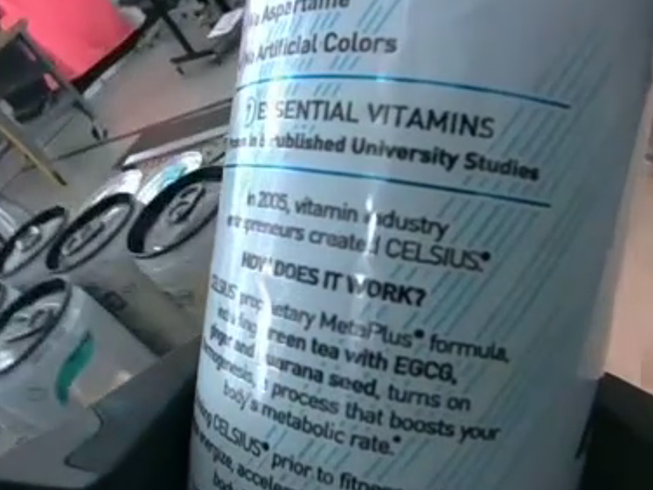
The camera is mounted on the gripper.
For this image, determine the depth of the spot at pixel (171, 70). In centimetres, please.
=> 462.4 cm.
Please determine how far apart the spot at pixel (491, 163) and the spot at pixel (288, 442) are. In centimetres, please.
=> 3.8 cm.
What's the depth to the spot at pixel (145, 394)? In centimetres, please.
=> 7.6 cm.
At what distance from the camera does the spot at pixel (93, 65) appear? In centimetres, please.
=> 482.7 cm.
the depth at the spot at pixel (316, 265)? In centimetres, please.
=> 6.3 cm.
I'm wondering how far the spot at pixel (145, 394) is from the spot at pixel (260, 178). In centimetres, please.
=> 3.4 cm.
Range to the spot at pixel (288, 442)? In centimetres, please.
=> 6.4 cm.
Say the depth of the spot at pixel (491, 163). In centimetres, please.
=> 6.1 cm.
